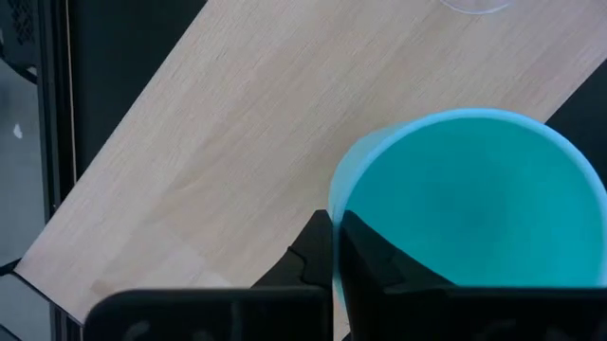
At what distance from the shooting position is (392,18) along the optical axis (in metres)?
0.17

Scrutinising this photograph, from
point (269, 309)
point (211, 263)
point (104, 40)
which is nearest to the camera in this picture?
point (269, 309)

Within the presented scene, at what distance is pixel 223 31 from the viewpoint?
0.18m

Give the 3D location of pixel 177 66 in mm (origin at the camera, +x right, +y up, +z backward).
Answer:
(-79, 66, -188)

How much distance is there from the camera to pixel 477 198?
13.7 centimetres

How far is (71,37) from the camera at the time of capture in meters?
0.32

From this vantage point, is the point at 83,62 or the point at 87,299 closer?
the point at 87,299

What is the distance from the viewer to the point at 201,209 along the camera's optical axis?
0.20 meters

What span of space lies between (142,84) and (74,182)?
140mm

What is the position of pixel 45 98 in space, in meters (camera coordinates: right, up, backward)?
(-0.277, 0.080, -0.322)

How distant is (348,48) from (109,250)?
201 millimetres

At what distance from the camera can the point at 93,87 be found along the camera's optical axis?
12.88 inches

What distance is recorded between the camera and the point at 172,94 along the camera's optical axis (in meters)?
0.19

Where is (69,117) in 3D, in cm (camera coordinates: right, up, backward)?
(-25.8, 6.1, -33.2)

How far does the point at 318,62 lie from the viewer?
182 mm

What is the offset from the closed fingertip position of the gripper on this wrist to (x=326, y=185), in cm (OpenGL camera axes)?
(0.3, 1.2, -8.1)

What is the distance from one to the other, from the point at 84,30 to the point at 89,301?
277mm

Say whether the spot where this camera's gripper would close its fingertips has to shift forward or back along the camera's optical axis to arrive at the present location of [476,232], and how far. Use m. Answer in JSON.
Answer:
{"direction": "forward", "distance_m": 0.028}

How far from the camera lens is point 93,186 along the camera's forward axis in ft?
0.65

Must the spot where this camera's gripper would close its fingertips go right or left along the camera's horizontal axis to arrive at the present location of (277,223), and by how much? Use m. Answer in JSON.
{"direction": "left", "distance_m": 0.028}

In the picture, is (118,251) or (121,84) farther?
(121,84)

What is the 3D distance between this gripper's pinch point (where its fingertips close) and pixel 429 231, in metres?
0.07

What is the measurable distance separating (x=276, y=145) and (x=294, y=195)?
0.108 ft

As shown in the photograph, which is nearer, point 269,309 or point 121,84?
point 269,309

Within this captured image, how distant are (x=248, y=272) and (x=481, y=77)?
18.5cm

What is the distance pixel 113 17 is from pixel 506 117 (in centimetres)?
37.2

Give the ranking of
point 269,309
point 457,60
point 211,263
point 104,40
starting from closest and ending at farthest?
point 269,309, point 457,60, point 211,263, point 104,40
